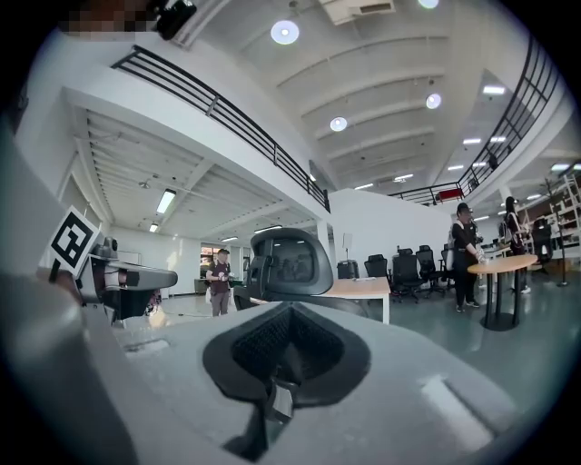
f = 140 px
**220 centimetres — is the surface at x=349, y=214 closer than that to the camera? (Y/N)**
N.

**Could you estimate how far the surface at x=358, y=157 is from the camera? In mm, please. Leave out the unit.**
5765

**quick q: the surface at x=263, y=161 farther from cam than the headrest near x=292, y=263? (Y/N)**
Y.

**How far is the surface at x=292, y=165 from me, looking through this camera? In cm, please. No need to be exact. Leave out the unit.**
318

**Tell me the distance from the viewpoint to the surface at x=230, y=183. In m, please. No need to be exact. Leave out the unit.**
2.21

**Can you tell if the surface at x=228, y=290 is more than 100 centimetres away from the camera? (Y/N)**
Y.

